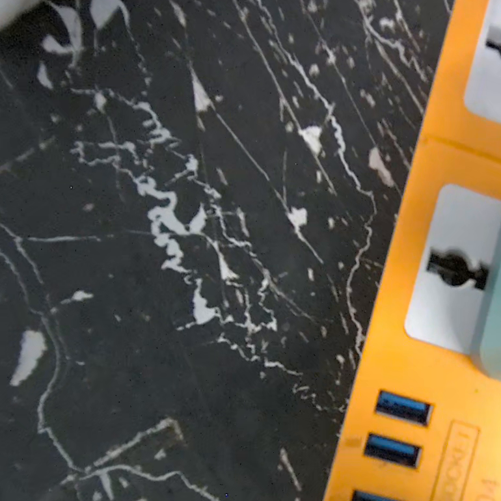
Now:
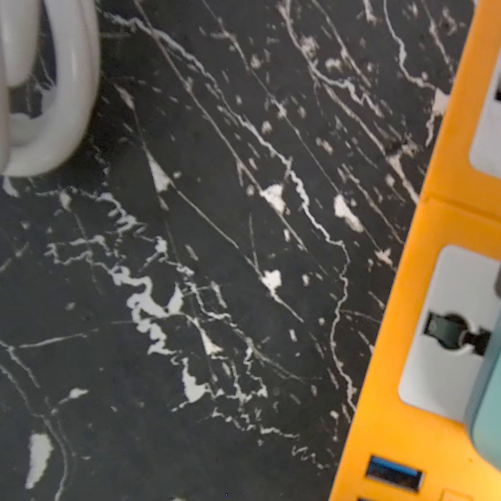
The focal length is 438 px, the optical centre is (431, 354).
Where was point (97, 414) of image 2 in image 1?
[99, 320]
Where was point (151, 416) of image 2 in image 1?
[154, 331]
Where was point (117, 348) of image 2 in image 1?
[131, 257]
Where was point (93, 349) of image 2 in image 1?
[105, 254]
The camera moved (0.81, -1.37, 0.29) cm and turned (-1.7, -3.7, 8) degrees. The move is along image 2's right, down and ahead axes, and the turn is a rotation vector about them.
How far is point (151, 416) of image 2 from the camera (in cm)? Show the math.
Match in image 1: (154, 331)
Lens distortion: small
Corrected for the turn = (154, 331) rotated by (1.7, 3.7, -8) degrees = (190, 355)
Parallax in y = 355 − 416 = -61 px
Pixels from centre = 355 − 354 = 1 px
Depth = (focal length × move down − pixels from centre × move ahead) / parallax = (438 × (-1.37) − 1 × 0.29) / (-61) = (-600.06 − 0.29) / (-61) = -600.35 / (-61) = 9.8 cm
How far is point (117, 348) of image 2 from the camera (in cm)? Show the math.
Match in image 1: (131, 257)
Lens distortion: small, but non-square pixels can throw off triangulation
Depth by eye ≈ 10.5 cm
